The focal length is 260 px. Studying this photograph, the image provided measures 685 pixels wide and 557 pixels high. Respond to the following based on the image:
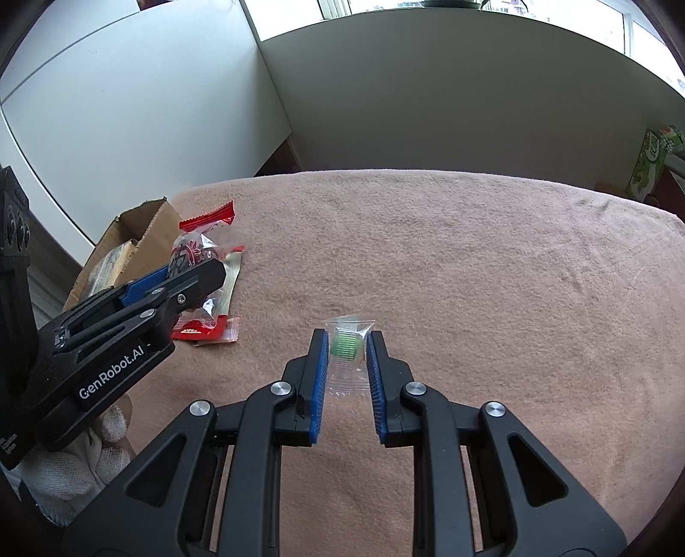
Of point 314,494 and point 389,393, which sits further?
point 314,494

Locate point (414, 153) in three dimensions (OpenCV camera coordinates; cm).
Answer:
(20.2, -33.3, 67.9)

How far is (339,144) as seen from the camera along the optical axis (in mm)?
728

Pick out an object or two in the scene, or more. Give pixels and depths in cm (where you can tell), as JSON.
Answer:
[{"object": "fuzzy pink table", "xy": [471, 266], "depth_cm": 18.2}, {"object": "clear sachet", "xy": [349, 358]}]

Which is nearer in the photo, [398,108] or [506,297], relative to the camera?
[506,297]

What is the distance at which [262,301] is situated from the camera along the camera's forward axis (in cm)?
21.0

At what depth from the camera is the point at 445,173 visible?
24.8 centimetres

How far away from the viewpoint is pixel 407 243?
20.9 centimetres

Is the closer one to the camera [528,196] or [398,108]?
[528,196]

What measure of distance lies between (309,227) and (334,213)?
2.8 centimetres

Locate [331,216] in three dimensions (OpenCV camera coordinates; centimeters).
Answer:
(-1.1, -5.2, 24.9)

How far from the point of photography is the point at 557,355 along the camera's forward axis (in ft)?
0.411

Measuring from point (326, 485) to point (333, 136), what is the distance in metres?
0.794

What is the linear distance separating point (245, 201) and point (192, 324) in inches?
6.62

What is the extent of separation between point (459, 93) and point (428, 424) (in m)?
0.689

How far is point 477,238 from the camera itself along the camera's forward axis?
0.194 meters

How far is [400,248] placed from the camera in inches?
8.19

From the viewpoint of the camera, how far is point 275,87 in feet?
2.001
